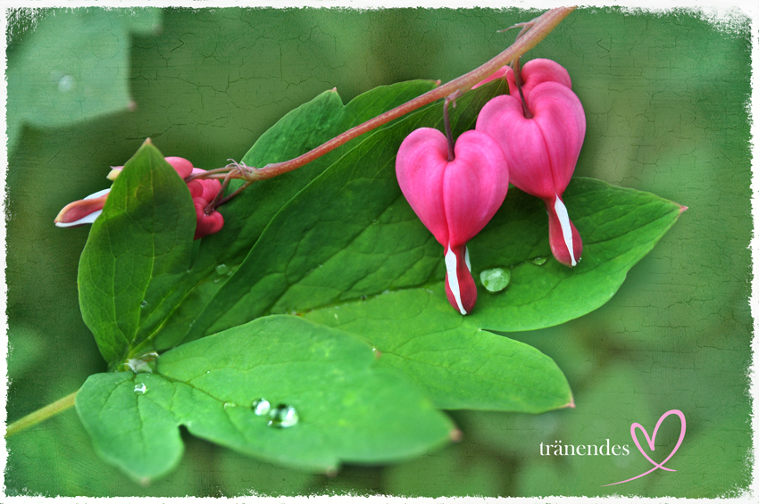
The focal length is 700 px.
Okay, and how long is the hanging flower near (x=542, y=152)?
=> 0.032 metres
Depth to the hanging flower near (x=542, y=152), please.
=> 0.108 metres
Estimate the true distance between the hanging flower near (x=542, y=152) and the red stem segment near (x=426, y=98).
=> 0.020 metres
